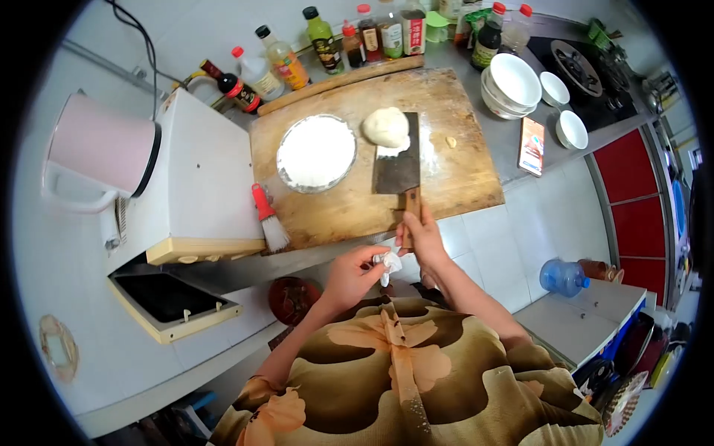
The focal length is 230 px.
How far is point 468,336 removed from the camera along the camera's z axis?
0.717 feet

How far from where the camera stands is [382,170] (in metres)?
0.470

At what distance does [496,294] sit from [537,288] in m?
0.373

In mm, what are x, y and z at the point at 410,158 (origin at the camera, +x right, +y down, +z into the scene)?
(103, -134, 472)

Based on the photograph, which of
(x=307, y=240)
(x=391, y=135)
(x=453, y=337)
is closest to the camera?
(x=453, y=337)

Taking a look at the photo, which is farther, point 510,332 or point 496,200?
point 496,200

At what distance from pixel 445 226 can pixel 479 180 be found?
2.634 ft

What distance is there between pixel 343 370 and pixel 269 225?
1.242ft

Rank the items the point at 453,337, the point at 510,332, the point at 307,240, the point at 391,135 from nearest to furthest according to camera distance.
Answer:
the point at 453,337, the point at 510,332, the point at 391,135, the point at 307,240

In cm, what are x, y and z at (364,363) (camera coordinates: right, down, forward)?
(0.2, 14.9, 20.5)

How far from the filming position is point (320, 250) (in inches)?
21.05

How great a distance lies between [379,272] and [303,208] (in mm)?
253

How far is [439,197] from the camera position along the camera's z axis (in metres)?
0.475

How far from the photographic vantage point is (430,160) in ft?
1.588

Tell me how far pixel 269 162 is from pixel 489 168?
54.2cm

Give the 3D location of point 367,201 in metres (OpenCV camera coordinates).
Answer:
(0.012, -0.042, 0.497)

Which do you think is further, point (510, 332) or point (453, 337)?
point (510, 332)

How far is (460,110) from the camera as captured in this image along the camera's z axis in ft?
1.588

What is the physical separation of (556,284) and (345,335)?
1594 mm

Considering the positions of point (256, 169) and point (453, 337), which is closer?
point (453, 337)

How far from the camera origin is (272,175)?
54.3 cm

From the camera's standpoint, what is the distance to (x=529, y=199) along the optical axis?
45.68 inches

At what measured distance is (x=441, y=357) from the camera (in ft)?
0.636
